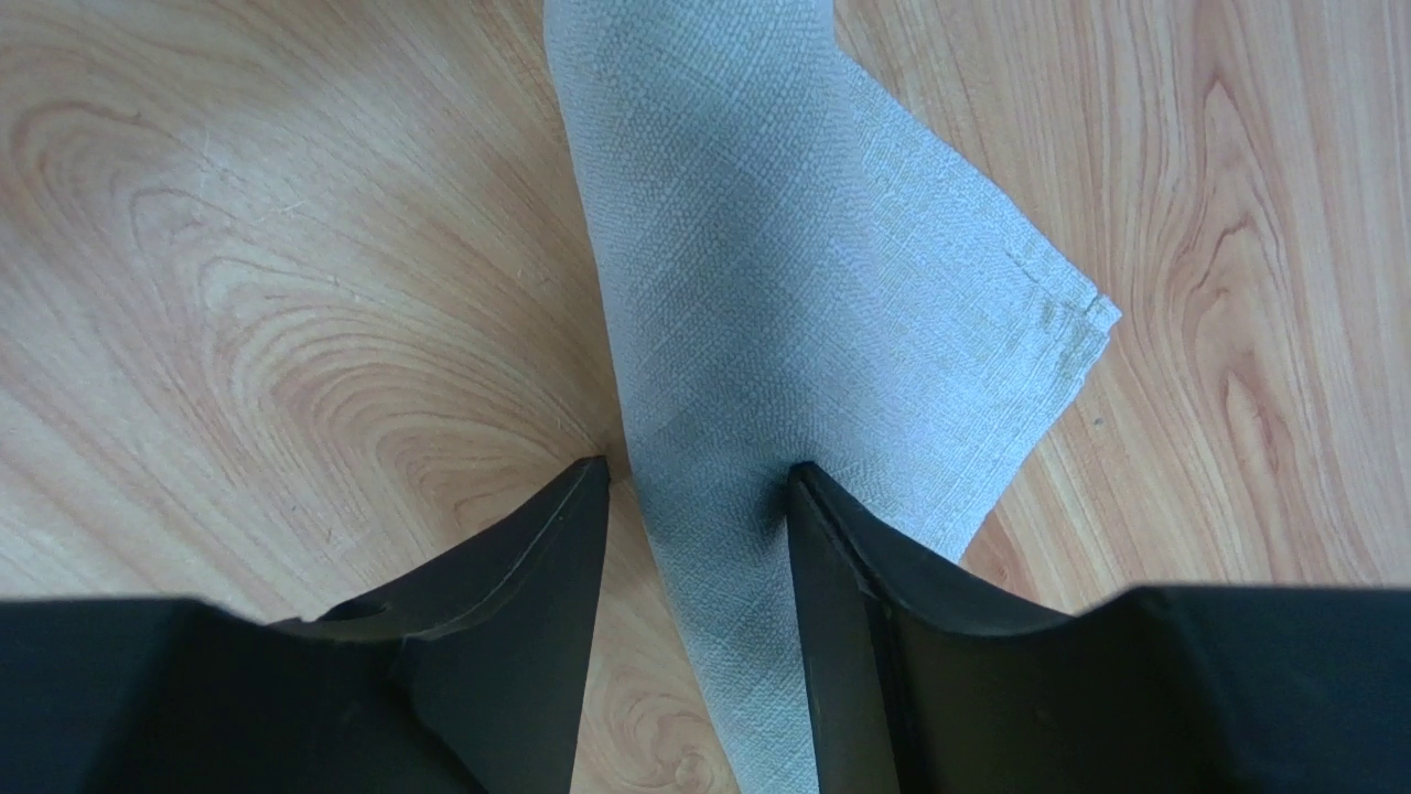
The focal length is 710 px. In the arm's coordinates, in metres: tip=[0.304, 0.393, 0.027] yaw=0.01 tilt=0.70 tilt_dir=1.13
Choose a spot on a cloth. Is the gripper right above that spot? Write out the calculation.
Cloth: pixel (860, 326)
Going straight down, the gripper lands at: (693, 476)
Error right in the image ~ 0.037 m
Error up in the image ~ 0.030 m
Image right, in the arm's axes = (cos(yaw), sin(yaw)) = (cos(0.01), sin(0.01)) = (1.000, 0.010)
Image up, in the arm's axes = (-sin(yaw), cos(yaw)) = (-0.010, 1.000)
Move = error right * image right + error up * image up = 0.037 * (1.000, 0.010) + 0.030 * (-0.010, 1.000) = (0.037, 0.030) m
Goal = tip + move = (0.304, 0.393) + (0.037, 0.030) = (0.341, 0.423) m
Length of the move = sqrt(0.037**2 + 0.030**2) = 0.048 m
Lined up (within 0.02 m)? 0.048 >= 0.02, so no
